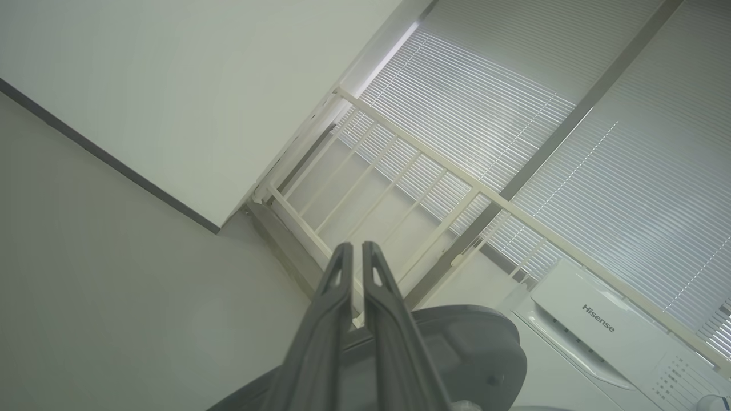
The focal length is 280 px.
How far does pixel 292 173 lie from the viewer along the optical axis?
1.657 m

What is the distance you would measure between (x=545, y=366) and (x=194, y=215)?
1.453 metres

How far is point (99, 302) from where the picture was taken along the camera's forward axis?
0.723 meters

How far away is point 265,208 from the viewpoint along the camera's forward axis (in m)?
1.670

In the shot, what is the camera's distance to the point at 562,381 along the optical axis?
15.55 inches

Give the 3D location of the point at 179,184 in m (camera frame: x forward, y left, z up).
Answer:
(1.284, 0.869, 0.064)

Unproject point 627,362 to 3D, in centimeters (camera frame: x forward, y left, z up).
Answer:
(37.9, -38.1, -23.9)

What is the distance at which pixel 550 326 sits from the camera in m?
0.426

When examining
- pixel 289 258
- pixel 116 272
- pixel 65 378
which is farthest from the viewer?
pixel 289 258

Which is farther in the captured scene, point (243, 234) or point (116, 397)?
point (243, 234)

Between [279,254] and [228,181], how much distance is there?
1.486 ft

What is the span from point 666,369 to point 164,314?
1.149 meters

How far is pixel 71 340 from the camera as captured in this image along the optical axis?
59.9cm

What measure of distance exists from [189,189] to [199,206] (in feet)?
0.301

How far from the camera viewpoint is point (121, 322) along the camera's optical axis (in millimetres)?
718

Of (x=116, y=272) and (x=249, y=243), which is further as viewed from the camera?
(x=249, y=243)

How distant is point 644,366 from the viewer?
371 mm
